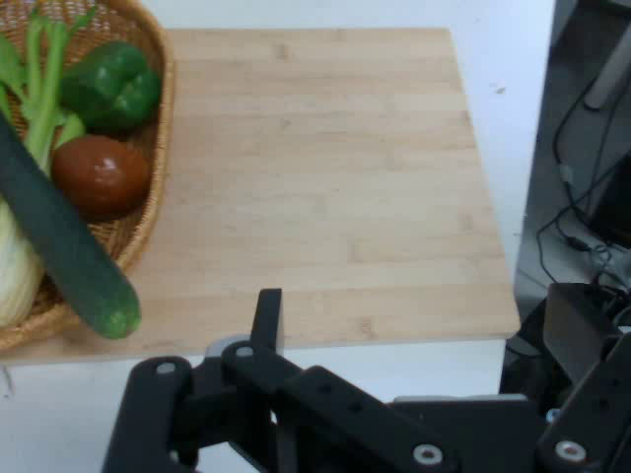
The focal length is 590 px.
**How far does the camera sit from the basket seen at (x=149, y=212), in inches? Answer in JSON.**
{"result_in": 17.7}

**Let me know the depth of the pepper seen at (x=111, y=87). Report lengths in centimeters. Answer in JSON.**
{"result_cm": 49.0}

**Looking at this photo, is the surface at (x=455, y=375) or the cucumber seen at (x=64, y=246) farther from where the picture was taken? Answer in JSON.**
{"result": "surface at (x=455, y=375)"}

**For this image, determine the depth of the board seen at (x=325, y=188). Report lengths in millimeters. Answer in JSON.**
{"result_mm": 561}

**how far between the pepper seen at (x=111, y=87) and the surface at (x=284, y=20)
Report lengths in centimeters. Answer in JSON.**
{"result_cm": 24.5}

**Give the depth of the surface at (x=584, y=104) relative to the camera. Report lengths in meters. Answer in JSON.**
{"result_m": 1.833}

